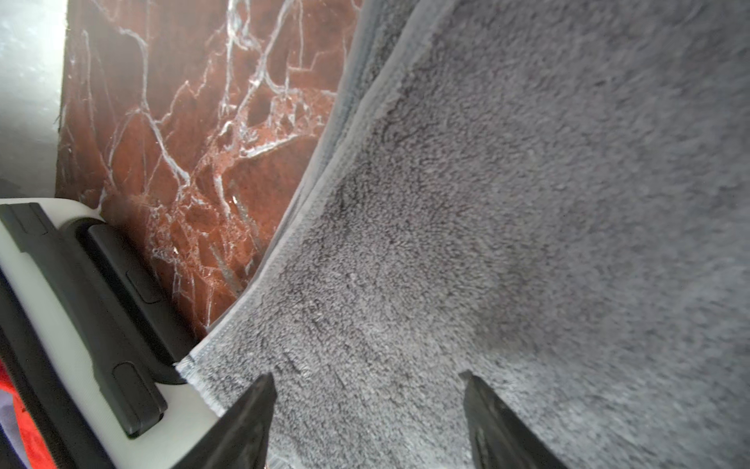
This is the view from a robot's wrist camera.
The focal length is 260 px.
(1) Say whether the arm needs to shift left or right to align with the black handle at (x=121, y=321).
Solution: Left.
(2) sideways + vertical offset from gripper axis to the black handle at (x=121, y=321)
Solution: 19.7 cm to the left, 6.8 cm down.
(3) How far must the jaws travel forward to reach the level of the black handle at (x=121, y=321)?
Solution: 10.4 cm.
